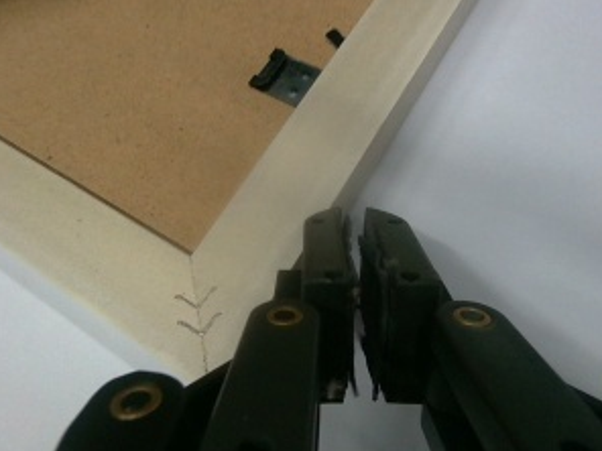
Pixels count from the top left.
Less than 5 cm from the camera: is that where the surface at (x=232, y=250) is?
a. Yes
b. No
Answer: b
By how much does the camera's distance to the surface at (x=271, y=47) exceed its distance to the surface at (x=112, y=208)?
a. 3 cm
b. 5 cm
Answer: a
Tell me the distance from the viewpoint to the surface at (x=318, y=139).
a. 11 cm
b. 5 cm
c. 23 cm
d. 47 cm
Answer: a
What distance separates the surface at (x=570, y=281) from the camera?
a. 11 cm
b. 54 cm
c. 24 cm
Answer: a
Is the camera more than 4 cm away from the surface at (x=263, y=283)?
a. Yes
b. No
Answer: a
